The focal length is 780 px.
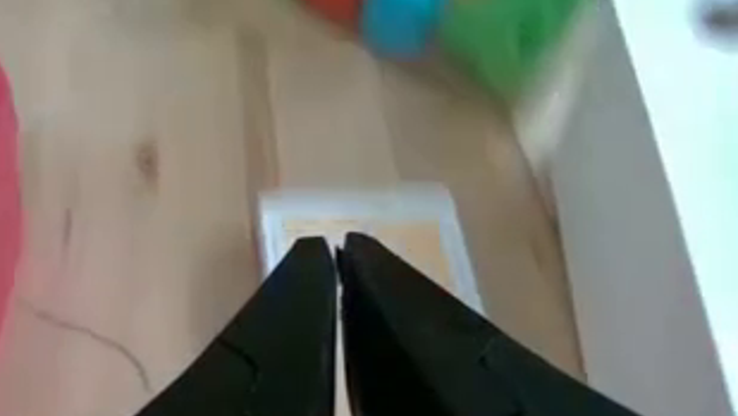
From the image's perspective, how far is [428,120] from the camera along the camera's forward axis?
1.035 ft

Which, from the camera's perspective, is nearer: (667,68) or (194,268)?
(667,68)

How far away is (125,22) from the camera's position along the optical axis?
32.2cm

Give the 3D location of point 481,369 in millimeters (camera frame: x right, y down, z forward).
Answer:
(10, 14, 71)

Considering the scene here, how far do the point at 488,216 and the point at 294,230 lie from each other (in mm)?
79

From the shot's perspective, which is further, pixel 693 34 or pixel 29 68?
pixel 29 68

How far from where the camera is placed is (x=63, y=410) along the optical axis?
9.10 inches

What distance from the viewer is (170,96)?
303 mm

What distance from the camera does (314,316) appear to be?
8.1 centimetres

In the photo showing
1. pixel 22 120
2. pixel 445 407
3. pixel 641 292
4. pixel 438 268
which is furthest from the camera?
pixel 22 120

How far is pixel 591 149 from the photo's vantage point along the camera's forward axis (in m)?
0.265

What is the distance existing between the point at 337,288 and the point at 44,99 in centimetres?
24.2

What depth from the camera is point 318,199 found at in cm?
26.3

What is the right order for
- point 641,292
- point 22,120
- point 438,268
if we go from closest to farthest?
point 641,292 < point 438,268 < point 22,120

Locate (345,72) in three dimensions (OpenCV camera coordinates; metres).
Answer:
(-0.010, -0.056, 0.323)

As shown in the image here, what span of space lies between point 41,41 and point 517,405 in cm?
29.7

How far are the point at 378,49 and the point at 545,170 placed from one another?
0.086 m

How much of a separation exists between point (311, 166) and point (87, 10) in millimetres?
125

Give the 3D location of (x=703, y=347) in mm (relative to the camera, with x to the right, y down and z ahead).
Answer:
(77, 32, 195)

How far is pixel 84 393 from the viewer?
235 mm

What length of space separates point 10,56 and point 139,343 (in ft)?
0.458

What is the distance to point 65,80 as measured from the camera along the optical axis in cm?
29.9

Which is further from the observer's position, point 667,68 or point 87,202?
point 87,202
